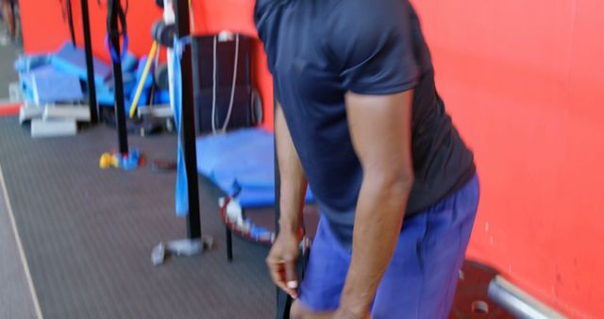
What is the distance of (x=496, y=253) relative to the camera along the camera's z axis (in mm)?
2348

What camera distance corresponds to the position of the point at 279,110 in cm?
136

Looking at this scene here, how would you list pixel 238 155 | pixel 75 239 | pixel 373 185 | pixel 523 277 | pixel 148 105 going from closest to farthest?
pixel 373 185 < pixel 523 277 < pixel 75 239 < pixel 238 155 < pixel 148 105

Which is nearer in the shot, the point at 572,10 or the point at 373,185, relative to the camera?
the point at 373,185

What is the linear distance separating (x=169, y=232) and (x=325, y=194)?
5.94 ft

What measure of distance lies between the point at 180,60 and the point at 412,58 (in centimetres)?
166

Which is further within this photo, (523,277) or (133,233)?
(133,233)

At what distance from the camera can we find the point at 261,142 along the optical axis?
12.2ft

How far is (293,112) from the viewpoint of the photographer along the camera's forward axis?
3.48 feet

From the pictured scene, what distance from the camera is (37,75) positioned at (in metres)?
4.47

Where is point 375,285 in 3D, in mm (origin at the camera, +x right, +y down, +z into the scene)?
(124, 213, 1051)

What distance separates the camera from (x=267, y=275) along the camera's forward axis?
2471 mm

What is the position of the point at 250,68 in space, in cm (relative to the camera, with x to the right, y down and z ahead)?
(-33, -59, 402)

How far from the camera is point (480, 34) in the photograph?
2.22 metres

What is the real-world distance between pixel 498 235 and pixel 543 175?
34 cm

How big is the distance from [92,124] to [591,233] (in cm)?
351

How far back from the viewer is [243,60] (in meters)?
3.96

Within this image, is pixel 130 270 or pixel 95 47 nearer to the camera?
pixel 130 270

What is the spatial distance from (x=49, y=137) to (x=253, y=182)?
1975 millimetres

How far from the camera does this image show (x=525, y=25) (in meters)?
2.04

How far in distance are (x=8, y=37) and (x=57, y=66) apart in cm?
68

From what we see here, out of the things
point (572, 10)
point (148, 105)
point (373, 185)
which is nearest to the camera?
point (373, 185)

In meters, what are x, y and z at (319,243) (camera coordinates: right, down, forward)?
(0.04, 0.18, 1.33)
